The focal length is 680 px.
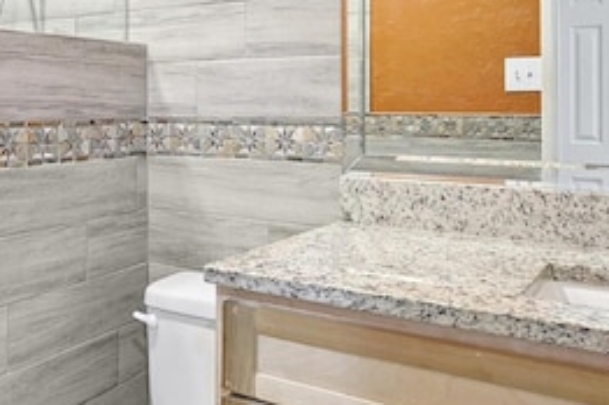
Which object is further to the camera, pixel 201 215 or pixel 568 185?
pixel 201 215

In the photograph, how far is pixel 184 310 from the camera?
1.63m

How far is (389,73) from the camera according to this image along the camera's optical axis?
5.46ft

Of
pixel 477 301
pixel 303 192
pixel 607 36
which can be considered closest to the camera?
pixel 477 301

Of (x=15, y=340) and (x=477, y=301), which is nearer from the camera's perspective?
(x=477, y=301)

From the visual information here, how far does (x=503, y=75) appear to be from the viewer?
5.11ft

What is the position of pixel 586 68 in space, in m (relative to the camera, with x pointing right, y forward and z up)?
(0.57, 1.48, 0.28)

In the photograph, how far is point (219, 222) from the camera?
1.86 meters

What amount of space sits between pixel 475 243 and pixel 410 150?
272mm

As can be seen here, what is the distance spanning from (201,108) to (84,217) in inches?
17.0

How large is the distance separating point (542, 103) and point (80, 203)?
112 cm

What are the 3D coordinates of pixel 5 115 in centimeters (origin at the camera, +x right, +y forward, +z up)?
(-69, 147, 20)

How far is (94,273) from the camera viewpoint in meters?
1.79

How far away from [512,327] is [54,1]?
1.42 meters

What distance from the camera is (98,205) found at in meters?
1.78

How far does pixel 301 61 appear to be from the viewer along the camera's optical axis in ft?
5.59

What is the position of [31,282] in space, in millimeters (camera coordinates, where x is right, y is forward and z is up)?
(-662, 1598, -192)

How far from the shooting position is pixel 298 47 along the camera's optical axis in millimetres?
1699

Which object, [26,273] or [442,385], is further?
[26,273]

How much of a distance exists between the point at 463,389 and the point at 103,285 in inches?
42.4

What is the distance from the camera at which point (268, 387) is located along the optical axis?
1212 millimetres

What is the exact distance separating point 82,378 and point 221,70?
888 mm

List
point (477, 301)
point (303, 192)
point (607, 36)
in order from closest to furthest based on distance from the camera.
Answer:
point (477, 301)
point (607, 36)
point (303, 192)
